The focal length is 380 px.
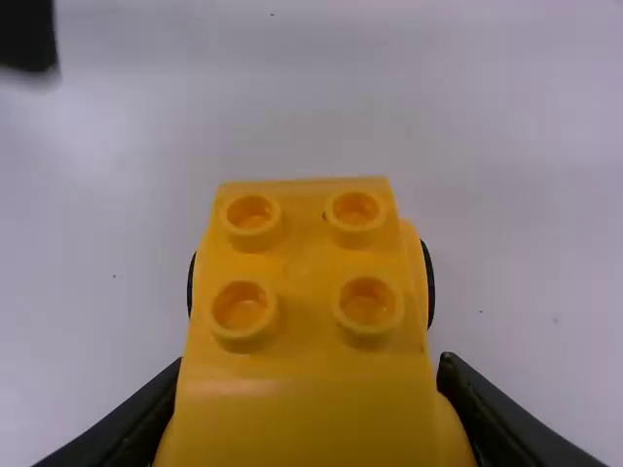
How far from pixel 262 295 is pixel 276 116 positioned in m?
0.136

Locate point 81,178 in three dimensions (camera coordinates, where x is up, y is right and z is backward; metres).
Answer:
(0.025, -0.097, -0.159)

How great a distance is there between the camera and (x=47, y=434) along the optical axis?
9.8 cm

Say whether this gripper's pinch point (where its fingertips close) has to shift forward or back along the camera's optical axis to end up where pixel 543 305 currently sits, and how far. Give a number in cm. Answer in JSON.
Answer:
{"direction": "forward", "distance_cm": 2.0}

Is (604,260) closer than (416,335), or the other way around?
(416,335)

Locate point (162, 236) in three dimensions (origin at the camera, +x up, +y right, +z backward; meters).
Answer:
(0.000, -0.054, -0.137)

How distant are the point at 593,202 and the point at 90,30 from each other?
298 mm

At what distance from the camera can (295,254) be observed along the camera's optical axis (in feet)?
0.226

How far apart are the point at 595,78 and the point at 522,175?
9.0cm

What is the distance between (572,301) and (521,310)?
0.055 feet

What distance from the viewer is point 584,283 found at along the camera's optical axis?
0.118 m

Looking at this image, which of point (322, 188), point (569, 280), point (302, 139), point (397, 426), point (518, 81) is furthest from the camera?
point (518, 81)

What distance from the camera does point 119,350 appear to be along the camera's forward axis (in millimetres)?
111

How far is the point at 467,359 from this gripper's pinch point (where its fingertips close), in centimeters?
4.4

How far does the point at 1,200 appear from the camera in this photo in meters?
0.152

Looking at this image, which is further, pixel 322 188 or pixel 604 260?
pixel 604 260

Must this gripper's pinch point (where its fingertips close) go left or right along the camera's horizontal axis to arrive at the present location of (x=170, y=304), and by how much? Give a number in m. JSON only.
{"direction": "left", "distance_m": 0.045}

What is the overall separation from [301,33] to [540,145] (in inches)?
5.99

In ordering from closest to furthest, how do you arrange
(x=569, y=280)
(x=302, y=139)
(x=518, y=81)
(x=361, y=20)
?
(x=569, y=280) → (x=302, y=139) → (x=518, y=81) → (x=361, y=20)

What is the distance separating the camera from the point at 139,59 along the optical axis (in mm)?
220

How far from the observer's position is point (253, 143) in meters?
0.168

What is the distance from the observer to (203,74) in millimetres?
207

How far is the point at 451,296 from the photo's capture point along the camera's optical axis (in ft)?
0.386

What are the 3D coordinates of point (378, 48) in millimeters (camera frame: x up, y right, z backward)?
(108, 37, -216)

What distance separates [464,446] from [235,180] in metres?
0.124

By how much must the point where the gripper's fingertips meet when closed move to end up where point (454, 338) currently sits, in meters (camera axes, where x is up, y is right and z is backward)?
(0.006, 0.040, -0.014)

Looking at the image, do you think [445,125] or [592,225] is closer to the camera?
[592,225]
